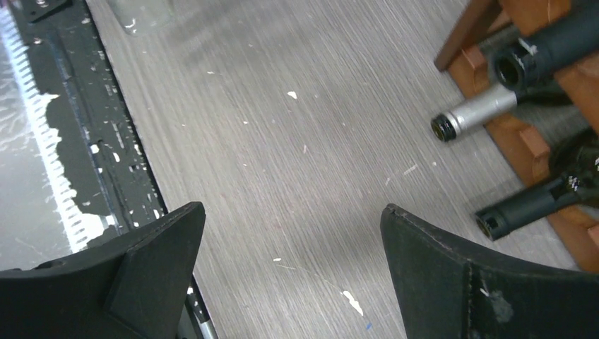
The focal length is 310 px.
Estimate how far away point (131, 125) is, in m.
0.38
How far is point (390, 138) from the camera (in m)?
0.33
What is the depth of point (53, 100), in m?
0.40
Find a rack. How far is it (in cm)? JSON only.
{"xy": [487, 22], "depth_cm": 24.0}
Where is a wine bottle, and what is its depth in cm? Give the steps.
Location: (543, 52)
Edge pixels: (542, 29), (563, 67)
Span in pixels = √((563 − 542)² + (67 − 29)²) = 43 px
Physical span ≈ 2.5 cm
Distance from the camera = focal length × physical span / span in pixels = 310 × 2.5 / 43 = 18.0 cm
